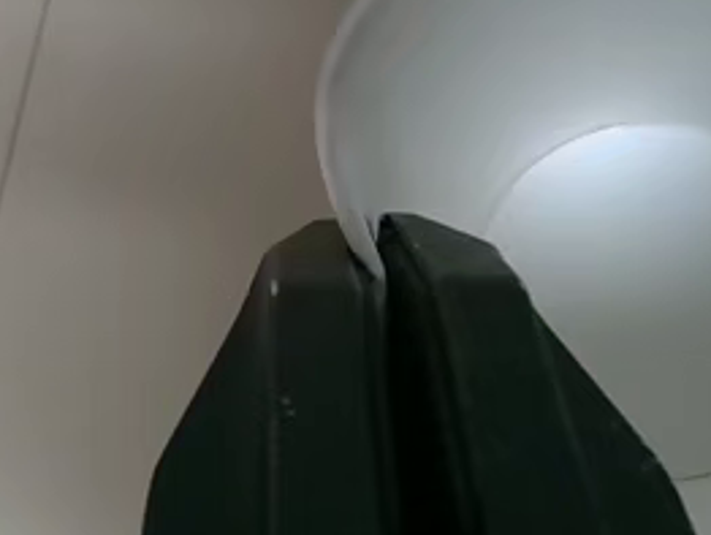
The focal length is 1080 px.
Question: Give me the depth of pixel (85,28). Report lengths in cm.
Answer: 20.5 centimetres

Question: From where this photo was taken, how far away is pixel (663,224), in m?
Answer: 0.135 metres

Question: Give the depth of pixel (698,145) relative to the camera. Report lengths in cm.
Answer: 13.1 centimetres

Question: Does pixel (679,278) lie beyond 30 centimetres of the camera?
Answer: no

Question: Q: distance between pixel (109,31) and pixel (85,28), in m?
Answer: 0.006 metres

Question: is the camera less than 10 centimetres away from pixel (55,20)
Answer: no

